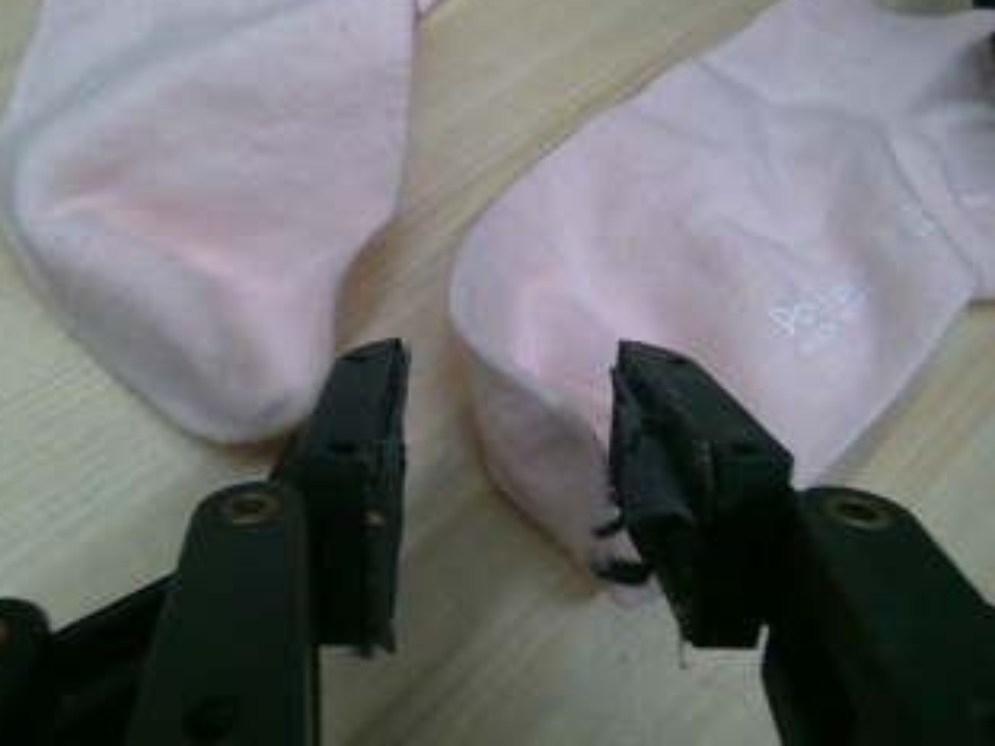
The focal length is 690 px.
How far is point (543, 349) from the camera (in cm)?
11.4
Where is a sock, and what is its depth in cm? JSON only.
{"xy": [770, 221], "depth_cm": 13.9}
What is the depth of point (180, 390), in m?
0.12
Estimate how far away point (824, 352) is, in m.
0.13
